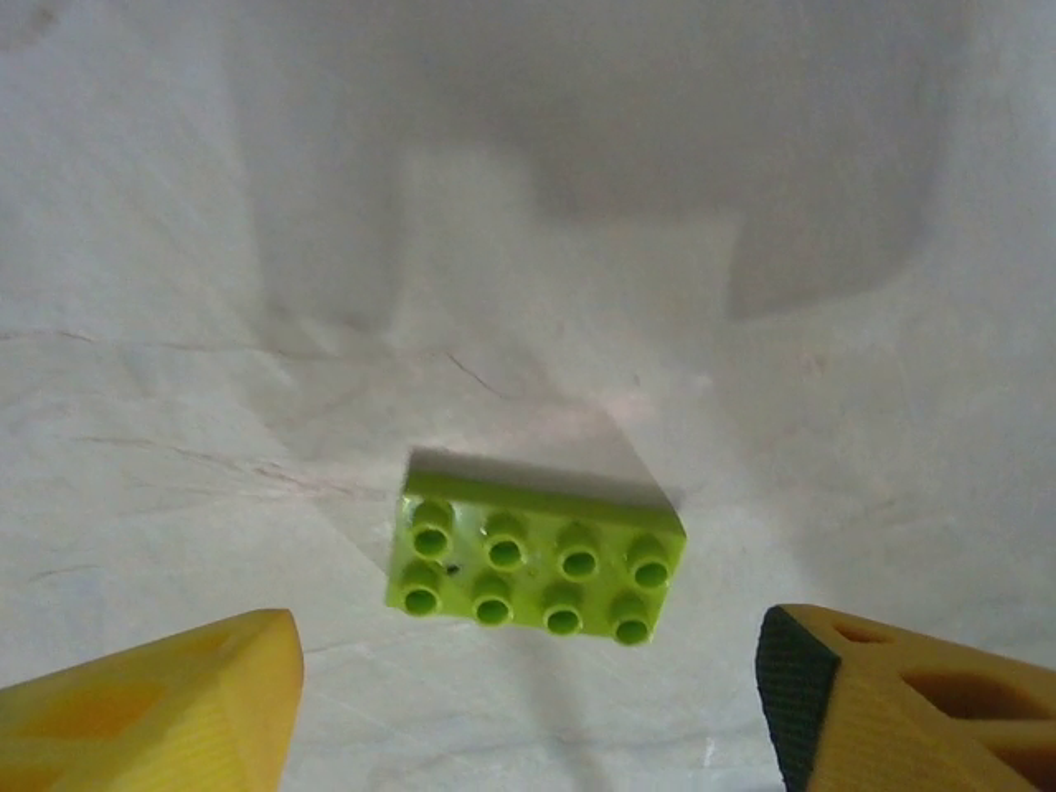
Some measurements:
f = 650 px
For the lime-green lego, the width is 1.3 inches.
Physically, the lime-green lego is about 2.4 inches in length.
The distance from the camera to the lime-green lego is 5.4 inches.
